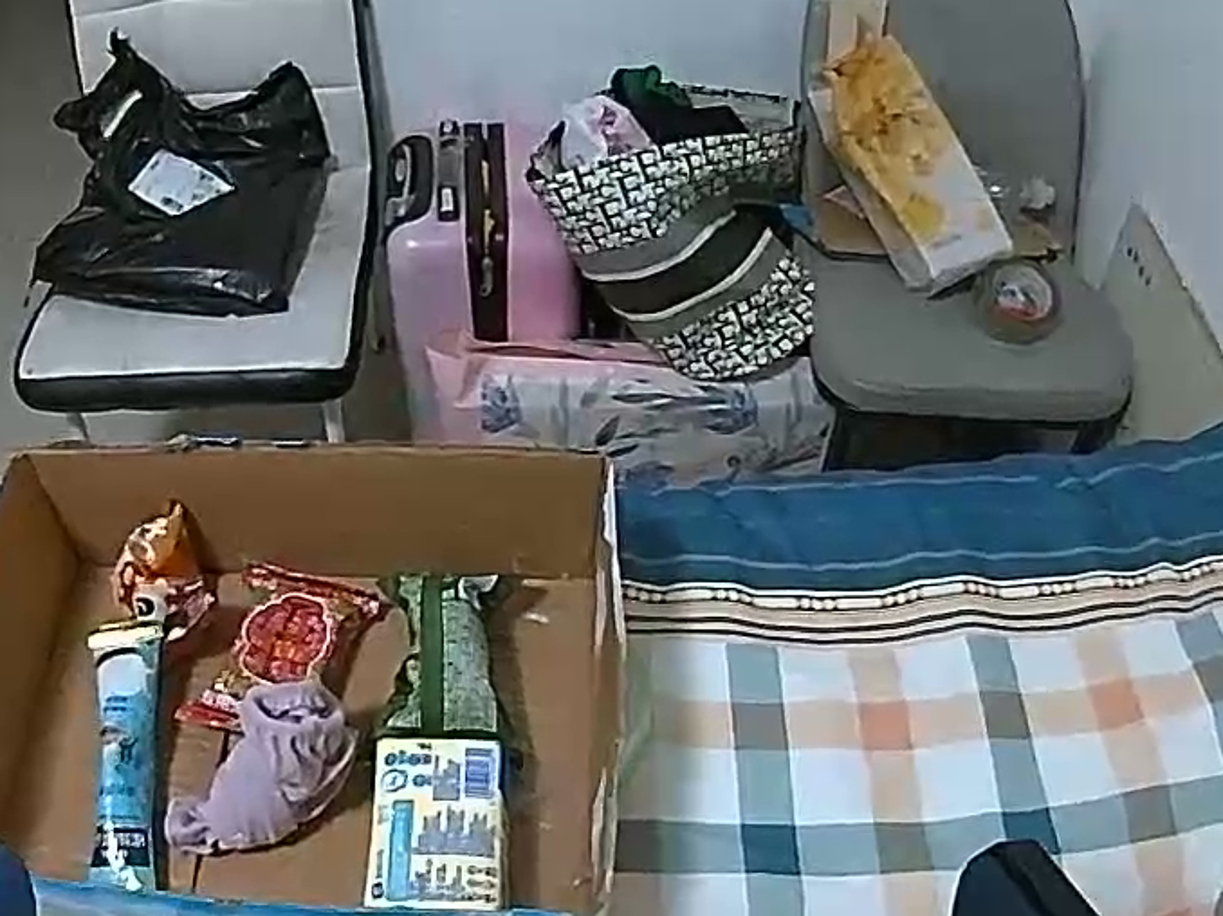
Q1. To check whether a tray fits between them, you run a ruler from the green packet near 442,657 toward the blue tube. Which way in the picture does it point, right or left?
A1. left

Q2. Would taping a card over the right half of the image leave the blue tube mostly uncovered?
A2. yes

